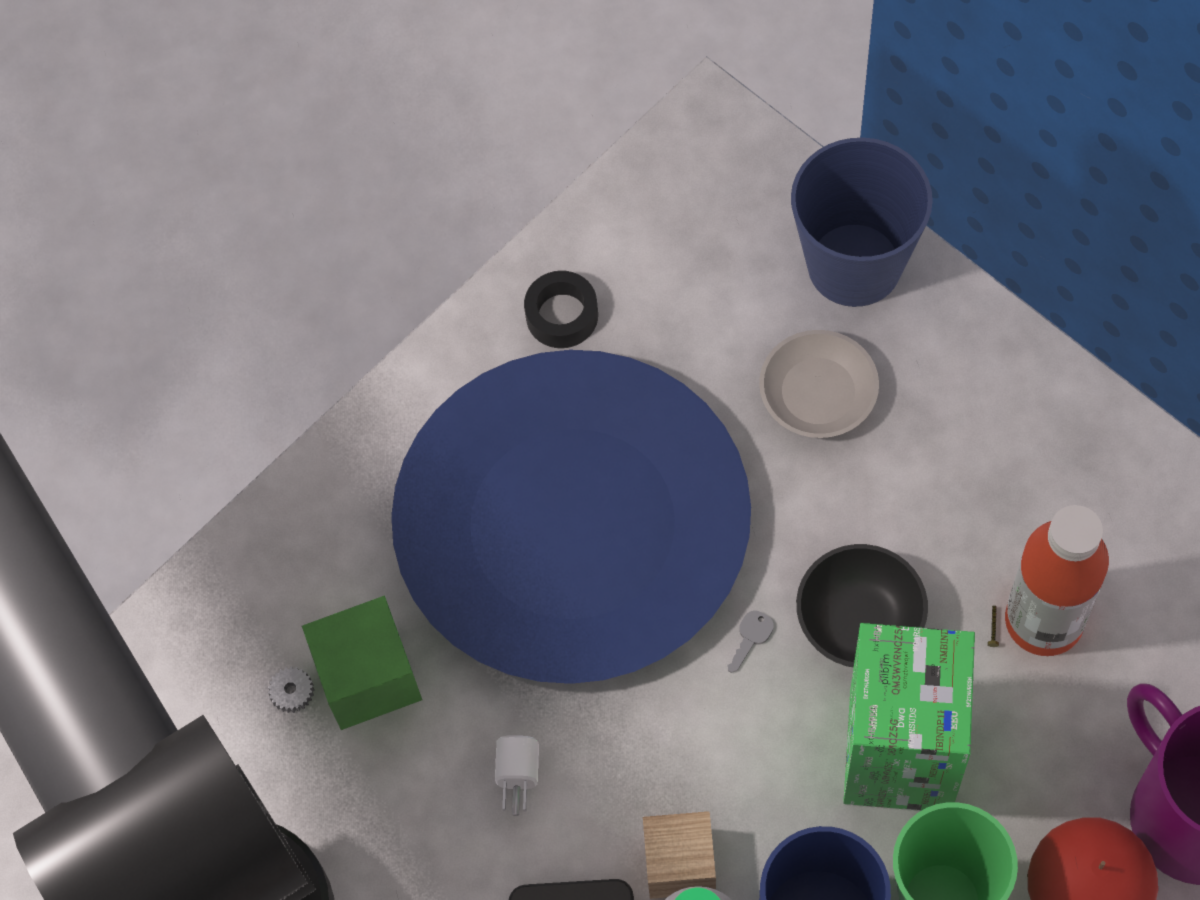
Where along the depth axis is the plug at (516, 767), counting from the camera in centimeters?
roughly 151 centimeters
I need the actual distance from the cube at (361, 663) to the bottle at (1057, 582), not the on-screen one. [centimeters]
roughly 43 centimeters
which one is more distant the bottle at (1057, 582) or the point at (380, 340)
the point at (380, 340)
